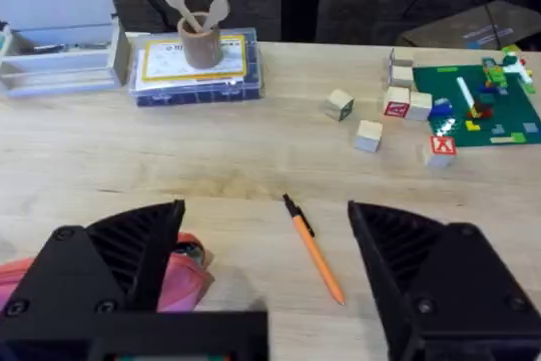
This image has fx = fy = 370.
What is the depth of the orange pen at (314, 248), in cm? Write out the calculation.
Real size ≈ 14.9 cm
Opposite edges: (285, 193), (344, 304)
Size in the image = sqrt((344 - 285)^2 + (304 - 193)^2) = 126 px
Depth = focal length * real size / size in the image = 370 * 14.9 / 126 = 43.8 cm
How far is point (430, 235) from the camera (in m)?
0.14
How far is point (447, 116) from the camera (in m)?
0.54
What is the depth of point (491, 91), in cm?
55.8
